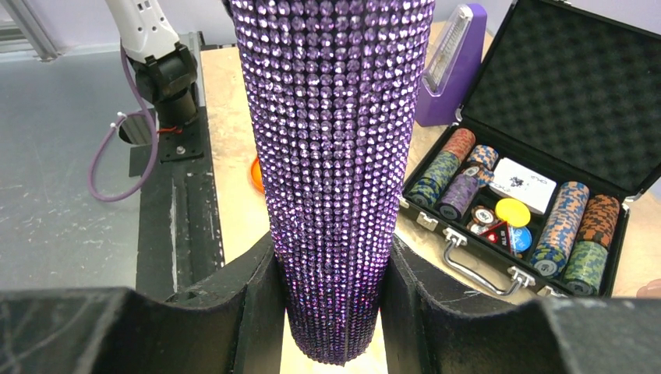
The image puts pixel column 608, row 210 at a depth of 48.7 centimeters.
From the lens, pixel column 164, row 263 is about 45.1 centimeters away.
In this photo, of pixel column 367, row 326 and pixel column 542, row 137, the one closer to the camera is pixel column 367, row 326.
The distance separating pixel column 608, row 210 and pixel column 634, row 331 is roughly 58.5 centimeters.
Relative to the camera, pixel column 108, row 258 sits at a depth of 45.0 centimeters.
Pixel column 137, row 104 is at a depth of 63.0 centimeters.
